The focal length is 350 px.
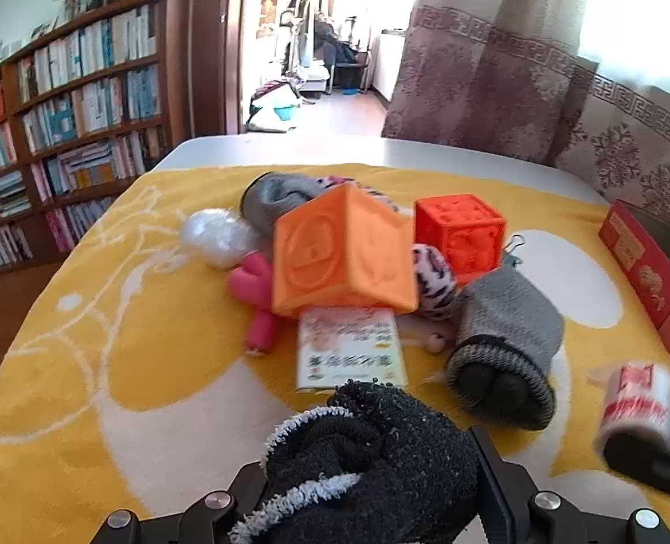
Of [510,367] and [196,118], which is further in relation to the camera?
[196,118]

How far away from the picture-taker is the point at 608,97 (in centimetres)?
44.9

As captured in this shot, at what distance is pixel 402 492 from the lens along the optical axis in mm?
64

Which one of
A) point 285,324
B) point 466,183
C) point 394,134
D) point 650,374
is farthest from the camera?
point 394,134

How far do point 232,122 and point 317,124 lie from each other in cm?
159.1

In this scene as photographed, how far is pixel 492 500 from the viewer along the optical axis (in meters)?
0.067

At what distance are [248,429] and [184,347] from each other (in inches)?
2.79

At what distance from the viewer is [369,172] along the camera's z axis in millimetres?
424

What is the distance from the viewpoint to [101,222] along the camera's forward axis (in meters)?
0.324

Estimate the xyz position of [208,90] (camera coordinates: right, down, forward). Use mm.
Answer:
(-526, -754, 1242)

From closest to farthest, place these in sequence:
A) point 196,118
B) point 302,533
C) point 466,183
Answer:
1. point 302,533
2. point 466,183
3. point 196,118

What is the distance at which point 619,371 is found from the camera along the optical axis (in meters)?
0.111

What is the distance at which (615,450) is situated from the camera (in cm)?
8.9

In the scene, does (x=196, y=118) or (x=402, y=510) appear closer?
(x=402, y=510)

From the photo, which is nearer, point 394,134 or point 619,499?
point 619,499

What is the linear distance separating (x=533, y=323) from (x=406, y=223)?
0.089 meters

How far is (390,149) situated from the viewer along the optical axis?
53.4cm

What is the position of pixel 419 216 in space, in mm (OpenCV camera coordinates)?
(62, -43, 256)

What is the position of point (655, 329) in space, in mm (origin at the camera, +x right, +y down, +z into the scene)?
(310, 39, 235)

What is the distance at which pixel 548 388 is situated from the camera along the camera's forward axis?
140 millimetres

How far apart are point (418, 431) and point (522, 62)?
693 millimetres

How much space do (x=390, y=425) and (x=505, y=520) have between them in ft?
0.121

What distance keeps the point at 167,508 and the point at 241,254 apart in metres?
0.173
